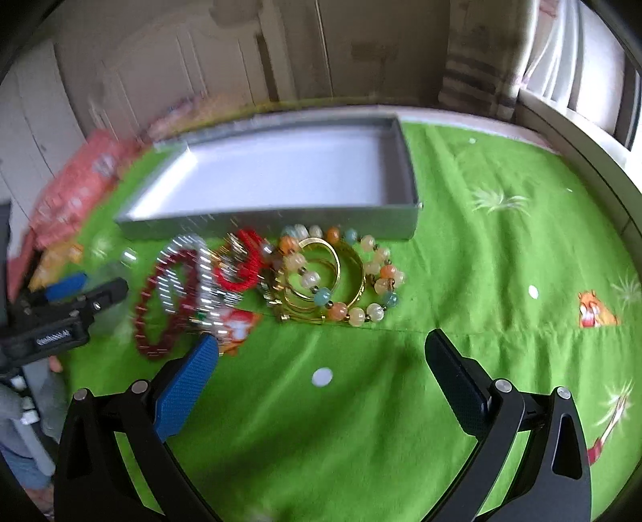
Can you tell how far pixel (235, 146) is from the camera?
1. 29.0cm
2. 18.8cm
-> 1. 29.0cm
Tell me how far it is between pixel (167, 366) and pixel (336, 209).
1. 12.4cm
2. 23.7cm
3. 45.3cm
4. 86.5cm
-> 1. 12.4cm
For pixel (167, 366) and pixel (255, 164), whose distance to the camera is larger?
1. pixel (255, 164)
2. pixel (167, 366)
-> 1. pixel (255, 164)
How far does pixel (283, 425) lie from the point of view of this shot?
1. 10.4cm
2. 17.9cm
-> 1. 10.4cm
whether pixel (336, 209) is farther from the viewer than pixel (413, 335)
1. No
2. Yes
-> 2. Yes
Give the depth of pixel (405, 343) relative to the camera.
1. 17.7cm
2. 12.1cm
-> 2. 12.1cm
Distance between pixel (405, 343) and pixel (283, 425) please
1. 7.6cm
2. 38.8cm
3. 22.6cm
4. 13.1cm
-> 1. 7.6cm
